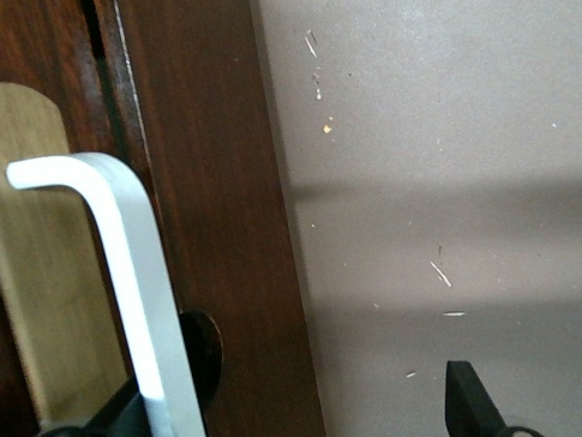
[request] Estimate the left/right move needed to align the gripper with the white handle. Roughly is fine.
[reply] 46mm to the left
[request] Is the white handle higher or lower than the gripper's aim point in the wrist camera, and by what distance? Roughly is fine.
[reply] 68mm up
